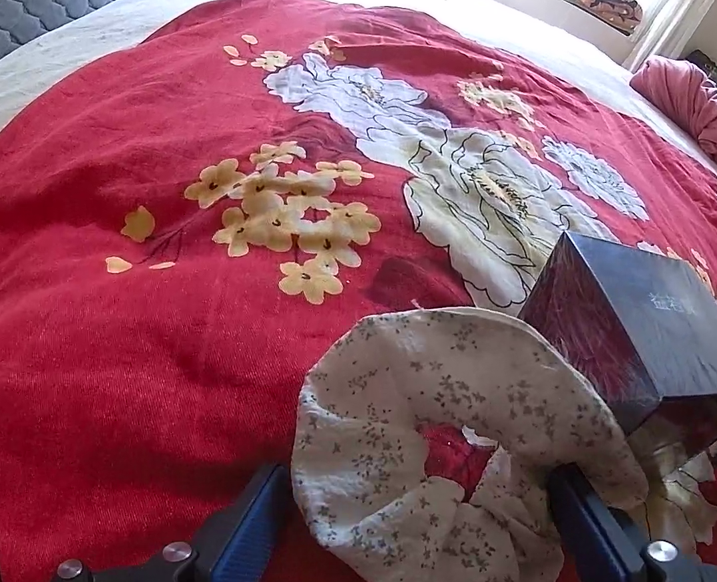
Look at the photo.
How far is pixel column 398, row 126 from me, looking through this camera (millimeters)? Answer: 271 mm
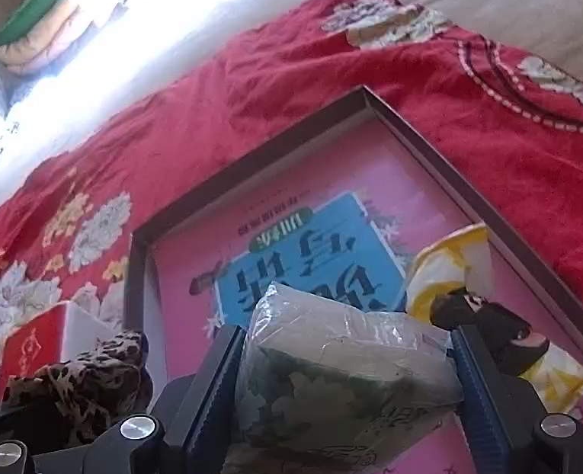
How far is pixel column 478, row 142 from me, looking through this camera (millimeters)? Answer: 279 mm
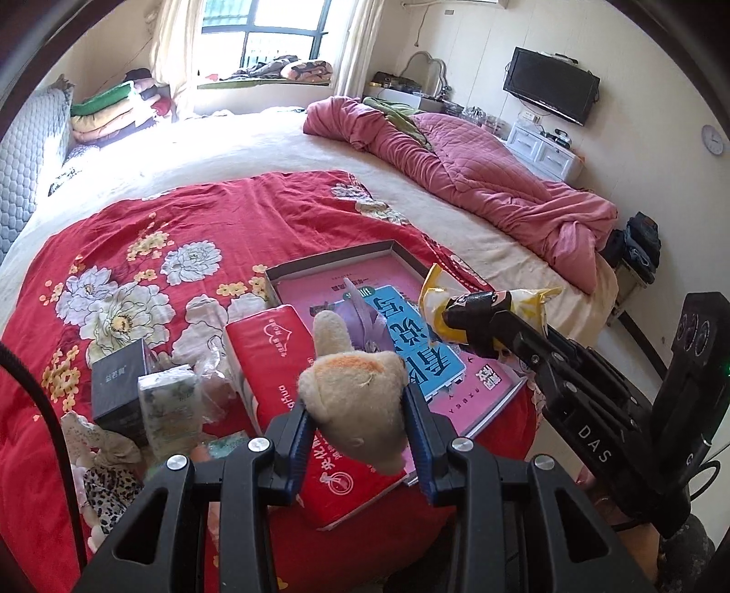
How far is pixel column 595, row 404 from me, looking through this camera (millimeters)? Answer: 87 mm
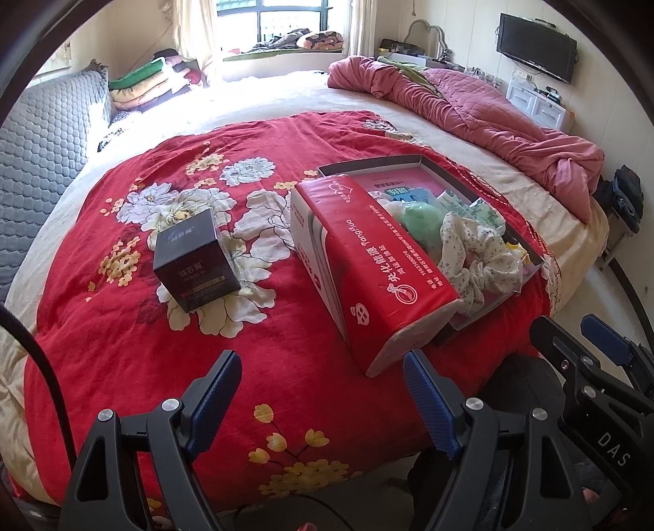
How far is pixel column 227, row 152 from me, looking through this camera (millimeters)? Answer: 472 mm
